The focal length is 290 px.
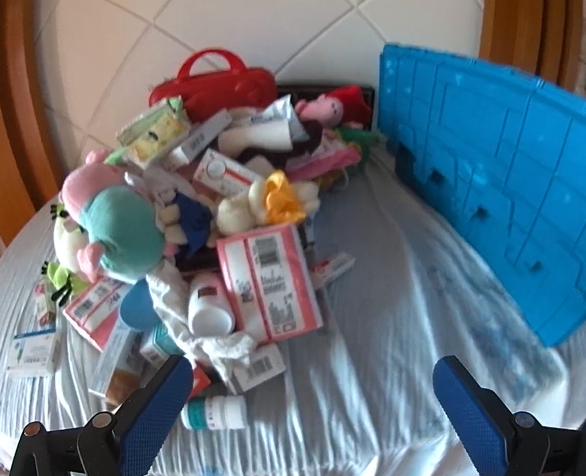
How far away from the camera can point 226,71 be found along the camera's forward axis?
591 millimetres

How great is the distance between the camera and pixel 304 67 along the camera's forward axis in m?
0.77

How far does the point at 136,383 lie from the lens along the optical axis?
260mm

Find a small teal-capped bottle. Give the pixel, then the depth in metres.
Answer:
[213, 413], 0.236 metres

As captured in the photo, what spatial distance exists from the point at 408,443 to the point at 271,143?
40.2 cm

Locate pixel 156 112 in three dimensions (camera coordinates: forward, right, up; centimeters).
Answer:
(37.7, -20.8, 19.5)

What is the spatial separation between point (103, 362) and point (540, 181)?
0.53m

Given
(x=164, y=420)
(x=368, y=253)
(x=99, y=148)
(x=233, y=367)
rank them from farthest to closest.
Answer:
(x=99, y=148), (x=368, y=253), (x=233, y=367), (x=164, y=420)

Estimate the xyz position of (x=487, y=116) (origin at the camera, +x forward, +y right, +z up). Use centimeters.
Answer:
(29.5, 24.7, 16.9)

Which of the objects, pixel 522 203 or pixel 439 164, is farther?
pixel 439 164

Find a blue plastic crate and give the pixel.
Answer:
[531, 176]

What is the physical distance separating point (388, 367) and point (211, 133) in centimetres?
37.0

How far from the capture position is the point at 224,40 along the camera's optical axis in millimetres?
683

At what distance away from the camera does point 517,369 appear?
0.873 feet

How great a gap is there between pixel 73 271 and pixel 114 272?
0.398 feet

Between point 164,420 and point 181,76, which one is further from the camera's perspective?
point 181,76

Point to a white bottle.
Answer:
[208, 304]

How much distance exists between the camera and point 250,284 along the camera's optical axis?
11.47 inches

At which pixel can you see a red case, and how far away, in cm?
[220,87], 57.3 cm

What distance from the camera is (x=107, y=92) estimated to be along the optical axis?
2.263 feet

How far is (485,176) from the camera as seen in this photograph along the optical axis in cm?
33.0
